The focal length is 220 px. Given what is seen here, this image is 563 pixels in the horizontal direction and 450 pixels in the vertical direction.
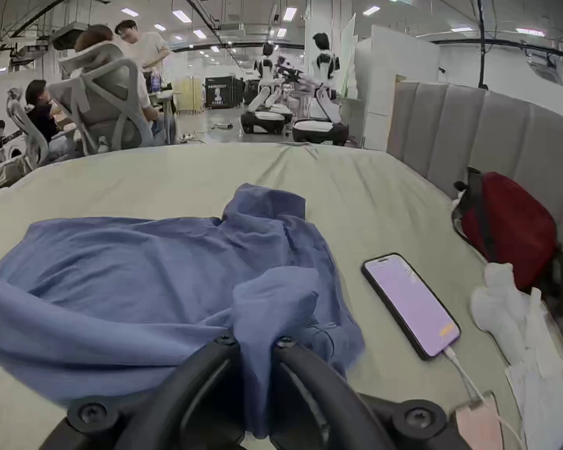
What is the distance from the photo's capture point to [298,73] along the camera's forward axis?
2133mm

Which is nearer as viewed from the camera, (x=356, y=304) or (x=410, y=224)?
(x=356, y=304)

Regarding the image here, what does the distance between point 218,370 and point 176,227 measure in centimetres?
29.1

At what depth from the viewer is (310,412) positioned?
5.2cm

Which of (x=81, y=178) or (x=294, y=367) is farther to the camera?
(x=81, y=178)

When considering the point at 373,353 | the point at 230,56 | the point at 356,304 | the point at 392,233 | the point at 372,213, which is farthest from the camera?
the point at 230,56

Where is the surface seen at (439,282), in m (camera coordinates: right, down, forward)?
(0.243, 0.084, 0.276)

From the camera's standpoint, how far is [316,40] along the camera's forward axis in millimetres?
2043

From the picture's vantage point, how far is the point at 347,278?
0.281 m

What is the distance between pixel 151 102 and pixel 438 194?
4.613 ft

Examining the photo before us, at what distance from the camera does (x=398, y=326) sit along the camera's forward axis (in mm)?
220

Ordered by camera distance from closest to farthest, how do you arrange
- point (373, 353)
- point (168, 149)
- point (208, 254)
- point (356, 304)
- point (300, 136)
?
point (373, 353)
point (356, 304)
point (208, 254)
point (168, 149)
point (300, 136)

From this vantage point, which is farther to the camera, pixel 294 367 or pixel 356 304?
pixel 356 304

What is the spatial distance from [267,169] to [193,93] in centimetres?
718.9

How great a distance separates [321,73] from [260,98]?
1.279 m

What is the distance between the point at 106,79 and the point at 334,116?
99.20 inches

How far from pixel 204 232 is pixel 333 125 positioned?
8.633 ft

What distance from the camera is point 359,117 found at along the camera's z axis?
2744 mm

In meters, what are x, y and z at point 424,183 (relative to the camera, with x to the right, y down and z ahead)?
(0.458, -0.133, 0.608)

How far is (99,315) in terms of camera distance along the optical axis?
17.6 centimetres

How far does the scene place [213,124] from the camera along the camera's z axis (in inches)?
162.69

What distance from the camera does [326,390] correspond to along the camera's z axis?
2.25 inches

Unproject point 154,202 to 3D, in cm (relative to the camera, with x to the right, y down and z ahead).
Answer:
(-26.6, -4.9, 41.2)
